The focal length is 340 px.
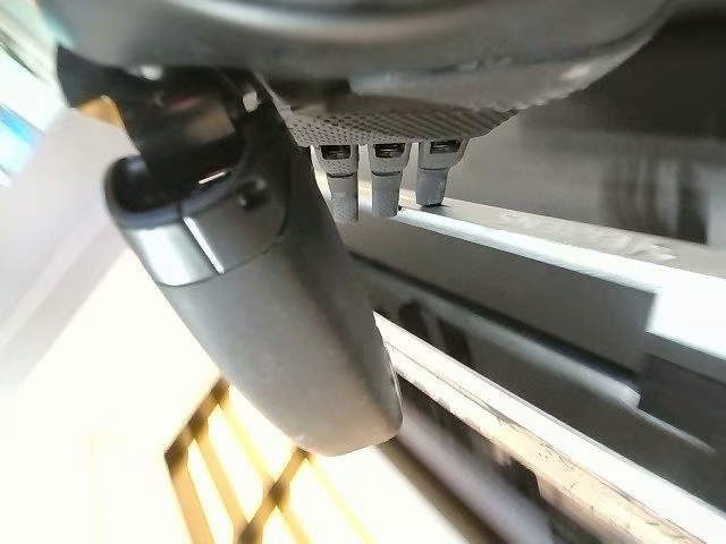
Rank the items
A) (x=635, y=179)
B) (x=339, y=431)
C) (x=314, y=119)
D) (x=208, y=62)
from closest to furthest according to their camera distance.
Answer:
(x=208, y=62) < (x=314, y=119) < (x=339, y=431) < (x=635, y=179)

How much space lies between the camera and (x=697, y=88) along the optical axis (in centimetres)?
15.6

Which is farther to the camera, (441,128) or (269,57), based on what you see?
(441,128)

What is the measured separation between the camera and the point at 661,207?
0.174 meters

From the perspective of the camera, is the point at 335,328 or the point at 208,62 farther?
the point at 335,328

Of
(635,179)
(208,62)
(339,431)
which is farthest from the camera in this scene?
(635,179)

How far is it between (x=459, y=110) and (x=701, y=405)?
0.137 meters

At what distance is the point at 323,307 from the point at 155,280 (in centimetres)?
3.1

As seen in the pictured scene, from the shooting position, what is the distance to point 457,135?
83 mm

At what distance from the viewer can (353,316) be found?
77 millimetres

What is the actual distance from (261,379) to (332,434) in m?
0.037

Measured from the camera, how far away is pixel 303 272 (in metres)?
0.063

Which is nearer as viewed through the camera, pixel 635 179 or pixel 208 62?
pixel 208 62

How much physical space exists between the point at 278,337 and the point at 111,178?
0.134 feet

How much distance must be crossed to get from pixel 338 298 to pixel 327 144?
5.5 centimetres

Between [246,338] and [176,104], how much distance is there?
0.135ft

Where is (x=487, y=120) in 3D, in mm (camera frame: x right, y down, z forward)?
(27, -35, 73)

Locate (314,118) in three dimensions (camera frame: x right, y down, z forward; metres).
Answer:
(-0.010, -0.033, 0.068)

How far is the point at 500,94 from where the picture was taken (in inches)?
2.23

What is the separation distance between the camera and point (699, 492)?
0.407 feet

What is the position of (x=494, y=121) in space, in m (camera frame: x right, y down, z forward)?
(0.029, -0.036, 0.075)

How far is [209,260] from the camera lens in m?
0.057

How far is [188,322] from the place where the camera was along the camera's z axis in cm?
7.1
